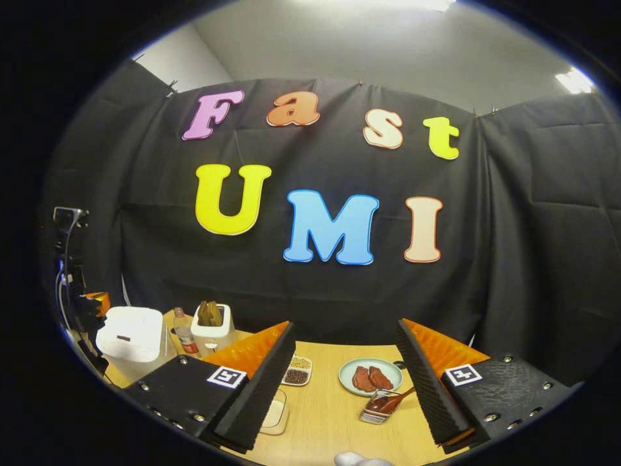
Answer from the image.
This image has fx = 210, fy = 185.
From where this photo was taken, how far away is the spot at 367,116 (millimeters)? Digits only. 780
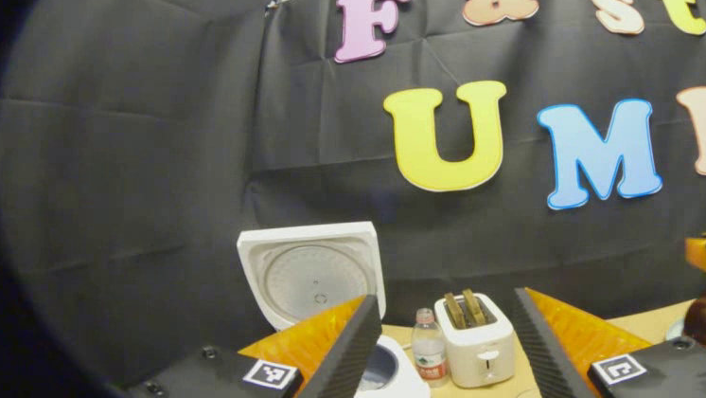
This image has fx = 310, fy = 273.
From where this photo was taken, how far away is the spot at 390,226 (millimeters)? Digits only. 897
